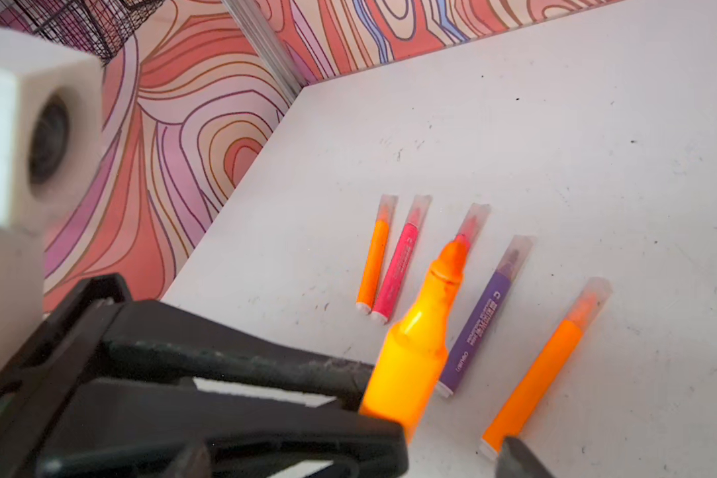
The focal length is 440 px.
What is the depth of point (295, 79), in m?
0.877
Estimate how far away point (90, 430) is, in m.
0.102
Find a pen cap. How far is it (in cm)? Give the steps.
Location: (598, 288)
Endpoints: (576, 324), (605, 278)
Span in the image = sqrt((605 - 576)^2 + (324 - 278)^2) = 54 px
Physical span: about 4.0 cm
Distance = focal length * physical span / span in the image = 440 * 4.0 / 54 = 32.6 cm
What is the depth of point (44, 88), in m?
0.085
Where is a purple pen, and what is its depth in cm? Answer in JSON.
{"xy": [492, 299], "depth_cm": 34.9}
